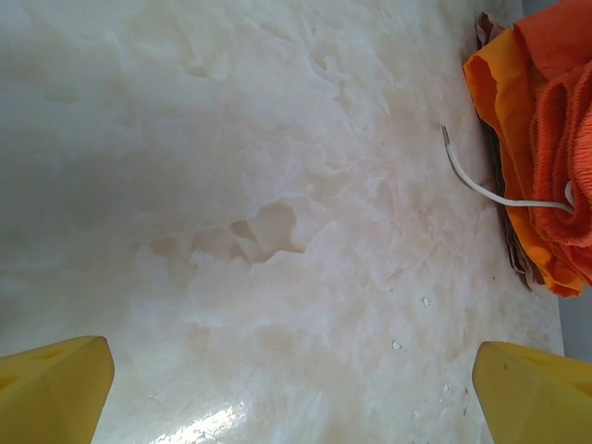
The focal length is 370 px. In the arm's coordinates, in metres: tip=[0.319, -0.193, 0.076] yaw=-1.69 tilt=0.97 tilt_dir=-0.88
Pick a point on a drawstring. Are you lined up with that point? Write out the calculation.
Drawstring: at (509, 203)
Spot straight below the gripper: (176, 336)
Offset right in the image ≈ 0.329 m
Offset up in the image ≈ 0.105 m
Image right, in the arm's axes = (cos(yaw), sin(yaw)) = (cos(-1.69), sin(-1.69)) = (-0.119, -0.993)
Image up, in the arm's axes = (-sin(yaw), cos(yaw)) = (0.993, -0.119)
Move = offset right * image right + offset up * image up = 0.329 * (-0.119, -0.993) + 0.105 * (0.993, -0.119) = (0.065, -0.339) m
Goal = tip + move = (0.319, -0.193) + (0.065, -0.339) = (0.384, -0.532) m
Distance to move = sqrt(0.065^2 + (-0.339)^2) = 0.345 m
Lined up (within 0.02 m)? 0.345 >= 0.02, so no
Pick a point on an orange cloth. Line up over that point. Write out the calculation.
Orange cloth: at (496, 71)
Spot straight below the gripper: (176, 336)
Offset right in the image ≈ 0.292 m
Offset up in the image ≈ 0.227 m
Image right, in the arm's axes = (cos(yaw), sin(yaw)) = (cos(-1.69), sin(-1.69)) = (-0.119, -0.993)
Image up, in the arm's axes = (-sin(yaw), cos(yaw)) = (0.993, -0.119)
Move = offset right * image right + offset up * image up = 0.292 * (-0.119, -0.993) + 0.227 * (0.993, -0.119) = (0.191, -0.317) m
Goal = tip + move = (0.319, -0.193) + (0.191, -0.317) = (0.510, -0.510) m
Distance to move = sqrt(0.191^2 + (-0.317)^2) = 0.370 m
Lined up already (within 0.02 m)? 0.370 >= 0.02, so no
